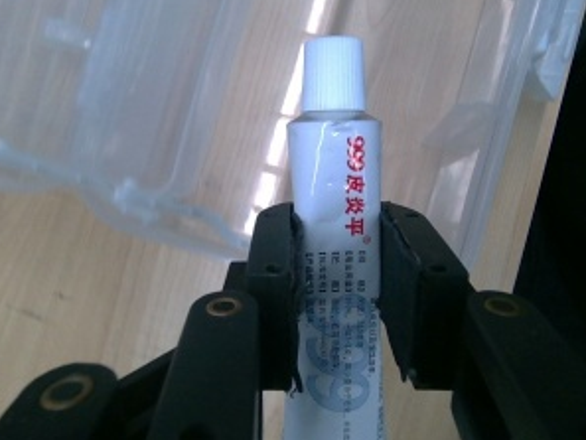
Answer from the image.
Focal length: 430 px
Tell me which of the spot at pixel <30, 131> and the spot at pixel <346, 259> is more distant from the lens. The spot at pixel <30, 131>
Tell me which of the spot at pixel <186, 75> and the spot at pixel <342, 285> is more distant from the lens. The spot at pixel <186, 75>
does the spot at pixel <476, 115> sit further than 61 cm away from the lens No
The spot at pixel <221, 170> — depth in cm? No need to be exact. 30 cm
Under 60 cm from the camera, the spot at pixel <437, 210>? Yes
